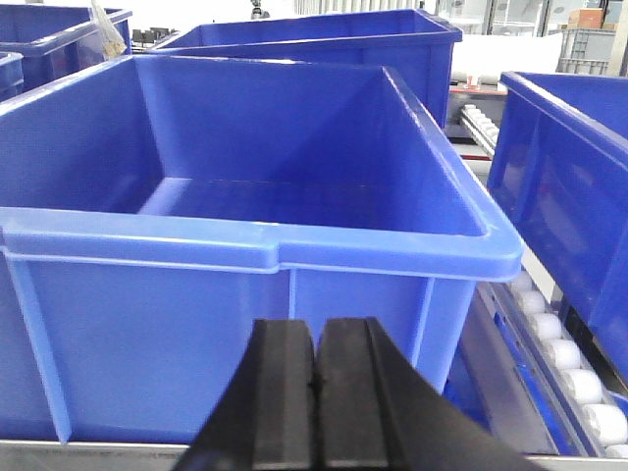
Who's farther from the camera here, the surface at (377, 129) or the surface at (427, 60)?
Looks like the surface at (427, 60).
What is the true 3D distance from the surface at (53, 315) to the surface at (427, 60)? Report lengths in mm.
Best guess: 649 mm.
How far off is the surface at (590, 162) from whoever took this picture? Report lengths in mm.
443 mm.
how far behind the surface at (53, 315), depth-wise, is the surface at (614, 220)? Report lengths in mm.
Roughly 145 mm.
